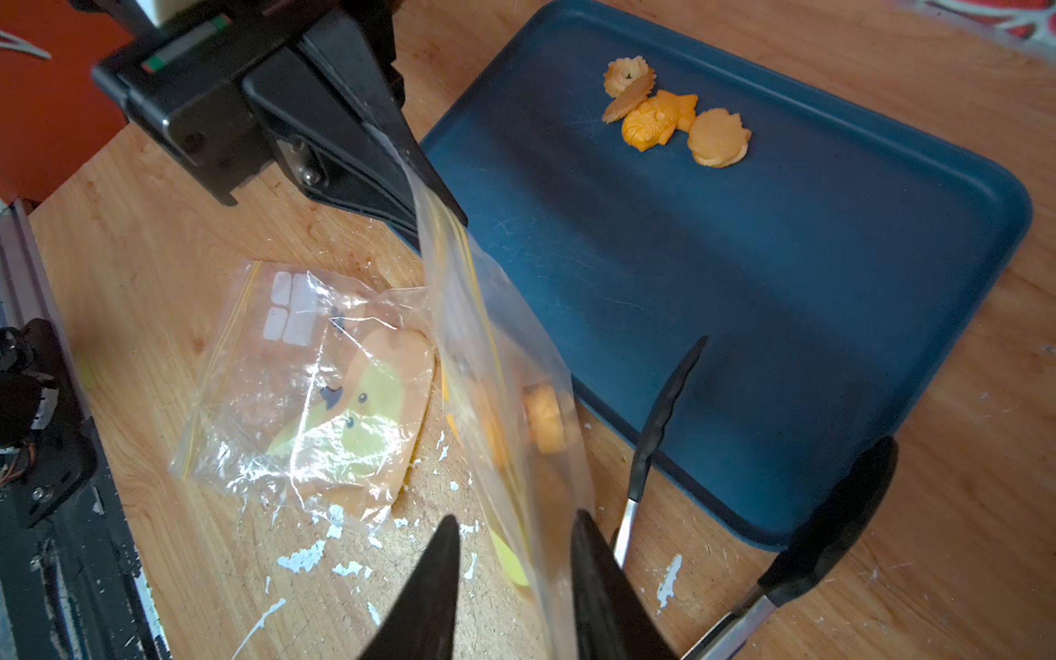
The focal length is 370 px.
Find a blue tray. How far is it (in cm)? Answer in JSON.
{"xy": [830, 253], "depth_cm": 24.4}
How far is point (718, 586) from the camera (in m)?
0.210
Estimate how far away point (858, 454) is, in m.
0.208
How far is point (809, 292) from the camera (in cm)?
24.0
